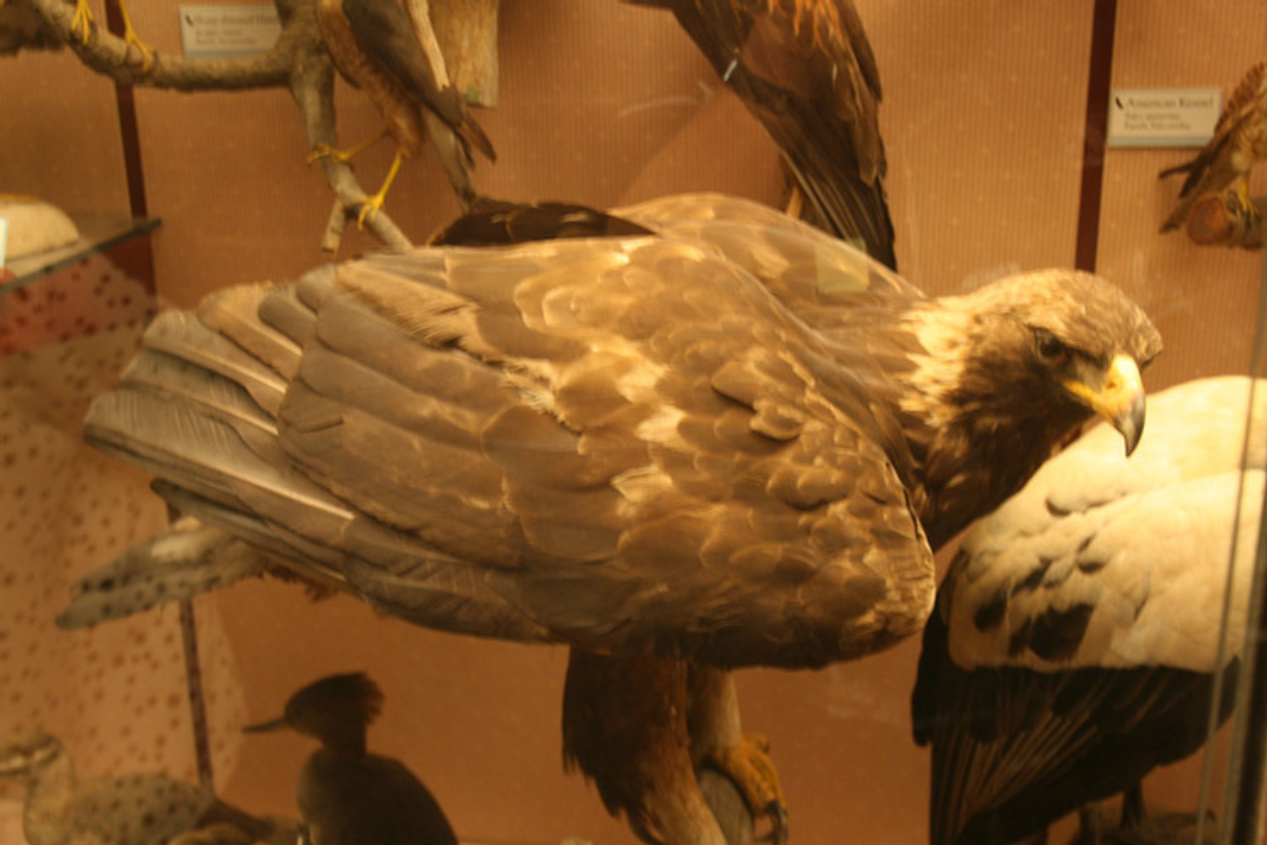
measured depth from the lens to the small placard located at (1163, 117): 45.0 inches
